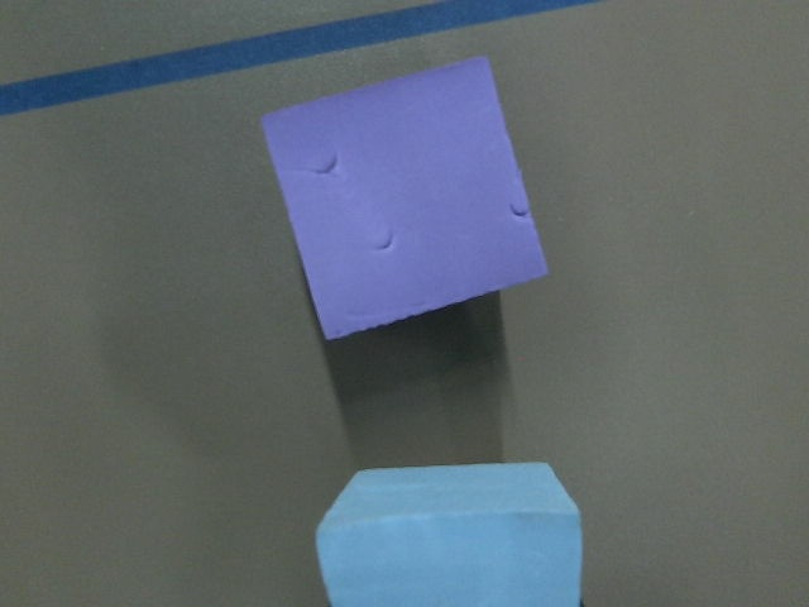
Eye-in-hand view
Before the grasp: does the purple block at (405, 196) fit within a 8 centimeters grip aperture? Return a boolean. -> True
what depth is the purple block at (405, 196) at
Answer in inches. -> 5.8
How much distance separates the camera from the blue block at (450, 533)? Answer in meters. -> 0.123
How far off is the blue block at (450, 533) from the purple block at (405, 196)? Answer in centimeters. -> 8.0
